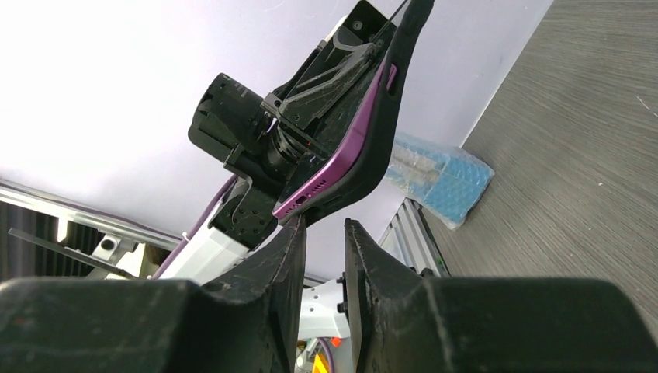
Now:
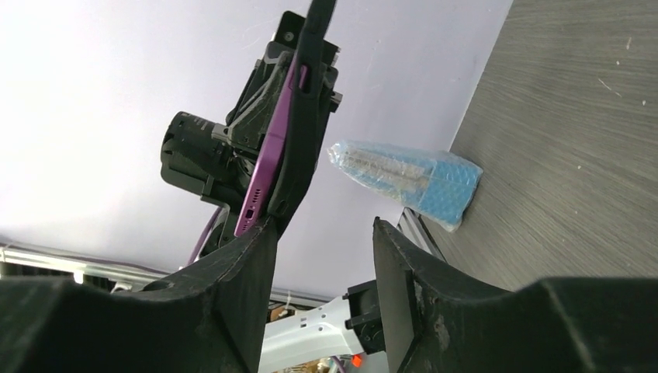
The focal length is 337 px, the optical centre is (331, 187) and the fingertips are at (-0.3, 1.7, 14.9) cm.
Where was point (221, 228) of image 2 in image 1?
[238, 200]
